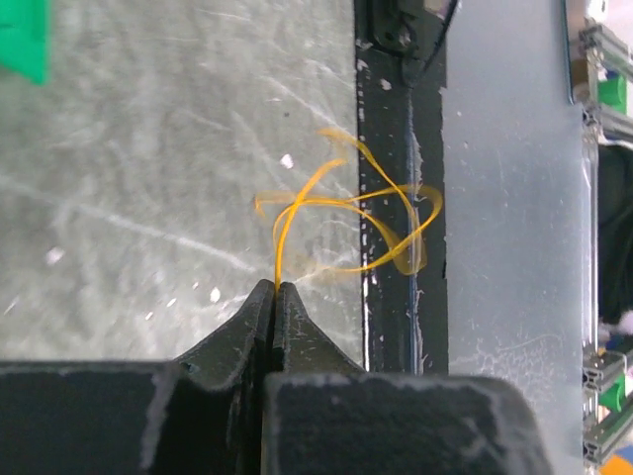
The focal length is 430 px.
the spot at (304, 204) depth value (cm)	31.7
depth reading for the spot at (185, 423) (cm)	3.9
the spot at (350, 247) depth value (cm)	35.0
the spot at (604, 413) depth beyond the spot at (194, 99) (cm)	50.7
